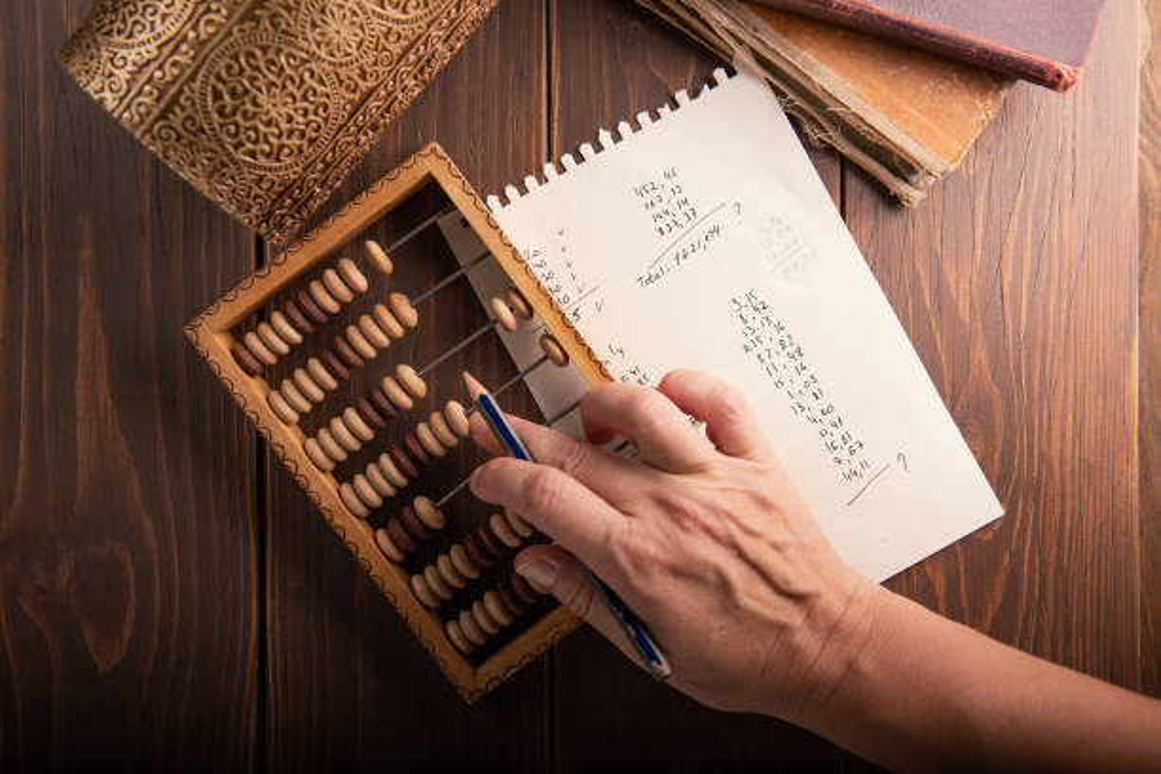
The photo places the abacus at (380, 391) at a depth of 45.4 cm.
The direct distance between the wooden abacus frame at (293, 435) and the spot at pixel (695, 653) works out to 18.3 cm.
Along the camera's viewing axis, the wooden abacus frame at (293, 435) is 44.6 cm out.
The depth of the spot at pixel (695, 653) is 41.7 cm.
Between the spot at pixel (505, 475) and the spot at pixel (67, 234), the one closer to the camera is the spot at pixel (505, 475).
The camera is separated from the spot at pixel (63, 611) by 48.1 cm.
Taking depth into account, the abacus at (380, 391) and the spot at pixel (505, 475) are 7.8 cm apart.
As the crow flies, the spot at pixel (63, 611) to the spot at pixel (67, 234) is 16.6 cm.
